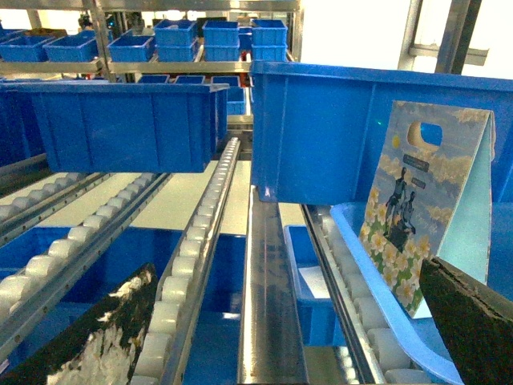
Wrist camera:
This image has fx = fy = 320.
find the forward offset of the conveyor @ (x=193, y=265) from the fingertips along the approach axis
Measure in millimetres.
179 millimeters.
Looking at the gripper, is the conveyor @ (x=193, y=265) off to its left or its right?
Left.
